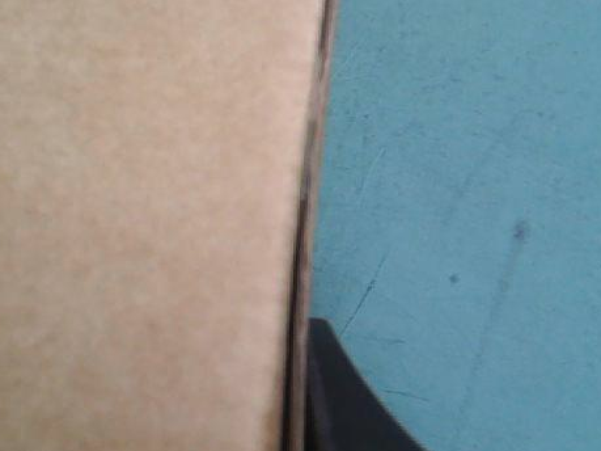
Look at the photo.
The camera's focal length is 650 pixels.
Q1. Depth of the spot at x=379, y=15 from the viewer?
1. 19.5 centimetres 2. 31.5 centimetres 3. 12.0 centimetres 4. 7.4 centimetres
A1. 2

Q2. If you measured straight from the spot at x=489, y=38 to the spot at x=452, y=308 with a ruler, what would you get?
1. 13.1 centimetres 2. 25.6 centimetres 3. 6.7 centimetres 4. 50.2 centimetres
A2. 1

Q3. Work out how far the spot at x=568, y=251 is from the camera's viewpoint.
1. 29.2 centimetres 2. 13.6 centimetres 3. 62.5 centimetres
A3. 1

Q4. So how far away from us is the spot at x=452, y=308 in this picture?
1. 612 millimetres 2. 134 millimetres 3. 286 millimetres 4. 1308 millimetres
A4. 3

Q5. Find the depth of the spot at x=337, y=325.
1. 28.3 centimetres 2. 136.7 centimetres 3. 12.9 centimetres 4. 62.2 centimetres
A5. 1

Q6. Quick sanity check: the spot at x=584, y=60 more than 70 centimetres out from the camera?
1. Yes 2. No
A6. 2

